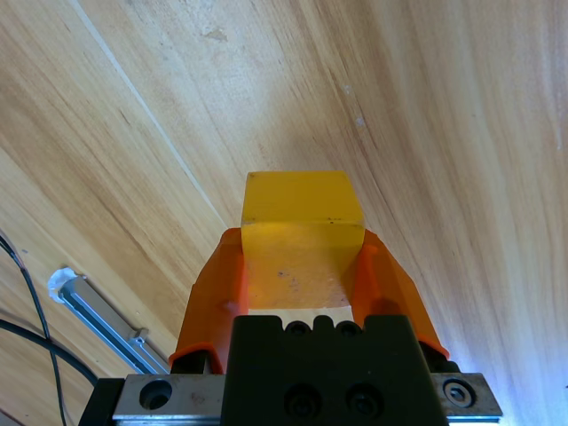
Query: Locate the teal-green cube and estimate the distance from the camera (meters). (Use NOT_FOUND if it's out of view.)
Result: NOT_FOUND
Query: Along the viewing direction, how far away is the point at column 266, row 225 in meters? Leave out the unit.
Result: 0.116
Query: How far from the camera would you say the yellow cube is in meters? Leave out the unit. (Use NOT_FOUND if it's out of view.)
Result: 0.122
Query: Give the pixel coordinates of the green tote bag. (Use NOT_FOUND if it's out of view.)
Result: NOT_FOUND
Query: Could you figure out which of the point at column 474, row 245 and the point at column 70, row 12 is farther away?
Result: point at column 474, row 245
